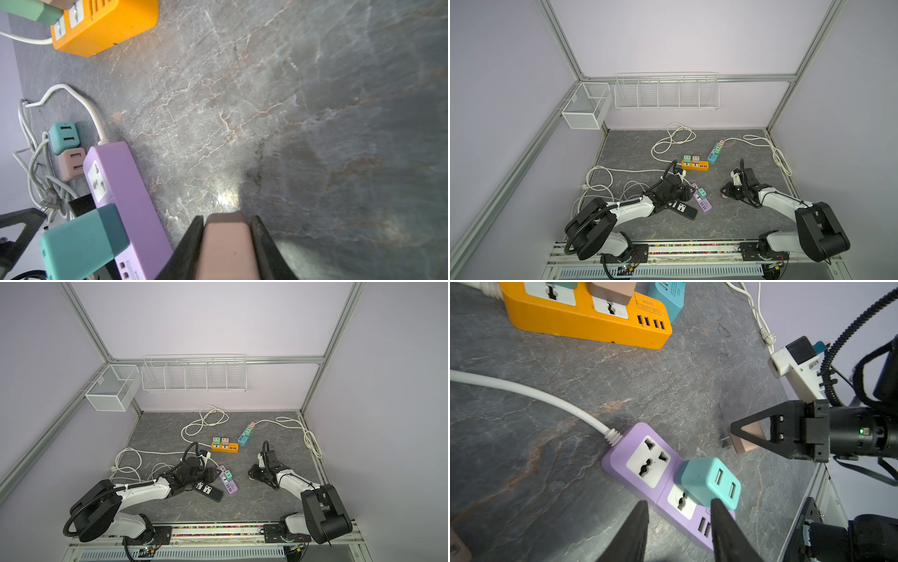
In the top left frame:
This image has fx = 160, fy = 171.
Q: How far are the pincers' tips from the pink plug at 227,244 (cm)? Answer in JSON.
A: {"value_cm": 2.2}
